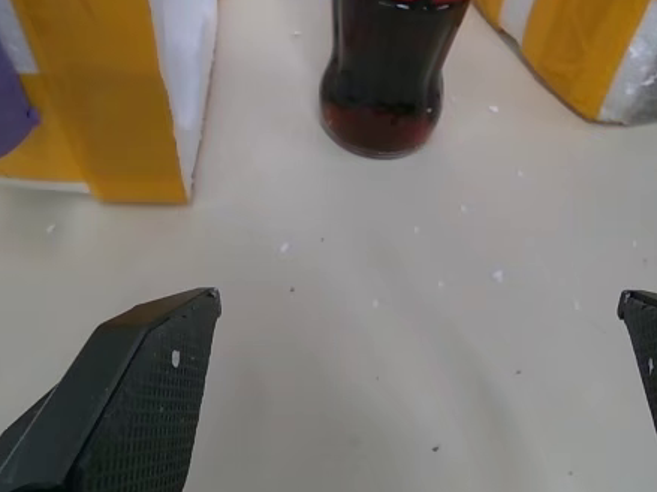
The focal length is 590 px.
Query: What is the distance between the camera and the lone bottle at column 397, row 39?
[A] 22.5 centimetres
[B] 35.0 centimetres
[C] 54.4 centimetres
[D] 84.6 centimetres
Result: [A] 22.5 centimetres
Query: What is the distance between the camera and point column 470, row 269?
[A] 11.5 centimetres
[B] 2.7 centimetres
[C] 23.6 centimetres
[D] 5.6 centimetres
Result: [C] 23.6 centimetres
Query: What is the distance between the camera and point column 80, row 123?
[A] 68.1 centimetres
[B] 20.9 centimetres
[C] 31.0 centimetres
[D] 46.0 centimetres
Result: [B] 20.9 centimetres
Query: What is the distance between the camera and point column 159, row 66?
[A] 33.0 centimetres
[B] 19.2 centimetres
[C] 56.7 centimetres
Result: [B] 19.2 centimetres
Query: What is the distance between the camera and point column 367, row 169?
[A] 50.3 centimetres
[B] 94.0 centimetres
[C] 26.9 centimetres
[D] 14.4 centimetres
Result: [C] 26.9 centimetres
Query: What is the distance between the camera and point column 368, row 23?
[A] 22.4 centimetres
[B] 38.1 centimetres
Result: [A] 22.4 centimetres
